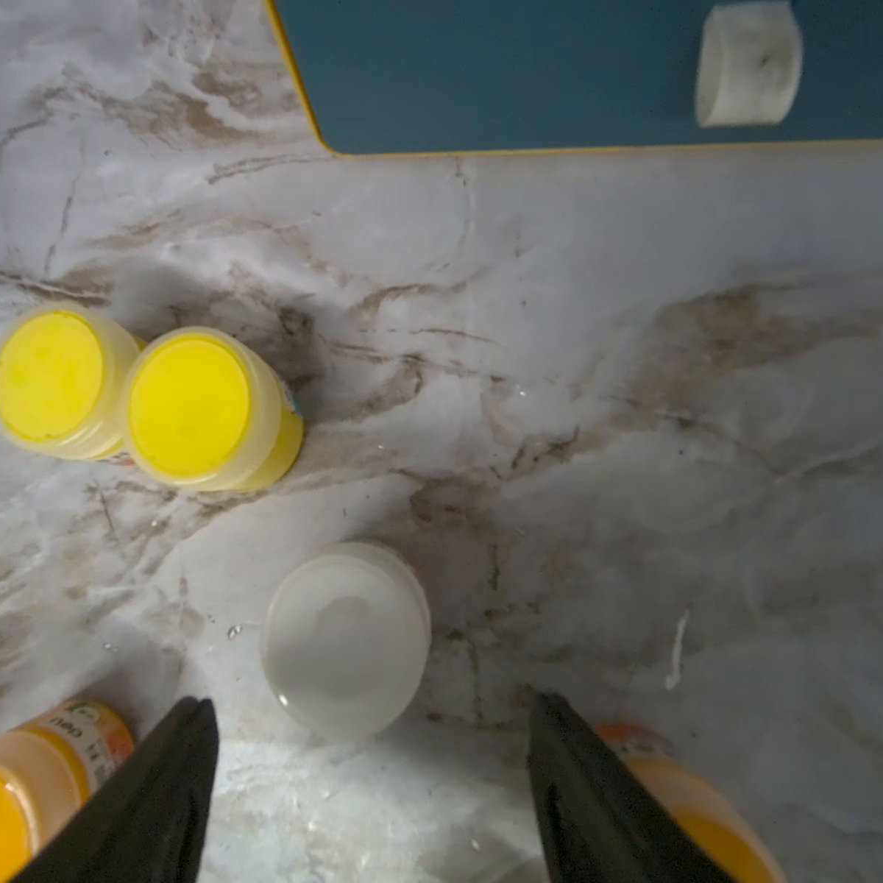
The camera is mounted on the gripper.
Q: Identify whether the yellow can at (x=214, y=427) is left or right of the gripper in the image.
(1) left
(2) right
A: 1
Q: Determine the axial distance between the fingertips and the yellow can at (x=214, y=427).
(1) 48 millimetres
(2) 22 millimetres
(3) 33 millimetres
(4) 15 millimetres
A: 3
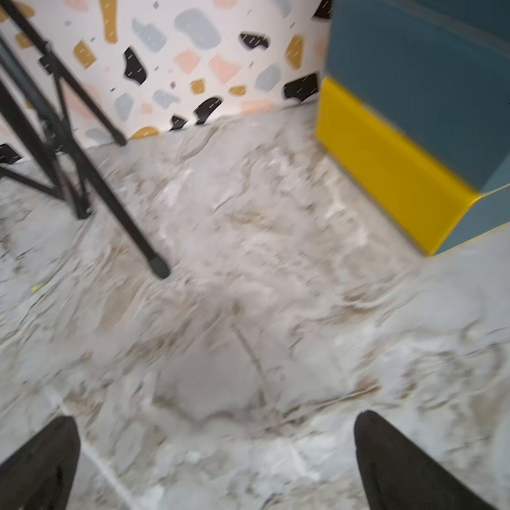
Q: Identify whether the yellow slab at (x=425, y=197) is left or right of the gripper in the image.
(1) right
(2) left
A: 1
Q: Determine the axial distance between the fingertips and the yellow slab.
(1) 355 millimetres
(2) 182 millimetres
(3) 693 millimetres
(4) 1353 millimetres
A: 2
